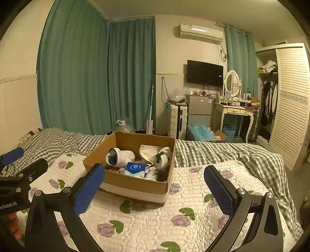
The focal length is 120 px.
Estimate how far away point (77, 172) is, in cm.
35.0
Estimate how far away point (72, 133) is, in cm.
65.0
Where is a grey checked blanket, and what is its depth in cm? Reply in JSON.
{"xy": [223, 153], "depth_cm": 46.0}
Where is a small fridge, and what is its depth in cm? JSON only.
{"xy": [199, 112], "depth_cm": 179.2}
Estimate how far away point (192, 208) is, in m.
0.255
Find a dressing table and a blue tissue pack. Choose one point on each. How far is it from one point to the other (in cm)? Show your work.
Dressing table: at (236, 112), depth ~ 167.1 cm
Blue tissue pack: at (135, 167), depth ~ 29.9 cm
Offset in the image plane ~ 151.2 cm
Depth offset = 167.1 - 29.9 = 137.2 cm
Straight-line distance = sqrt(offset in the image plane**2 + depth offset**2) = sqrt(151.2**2 + 137.2**2) = 204.2 cm
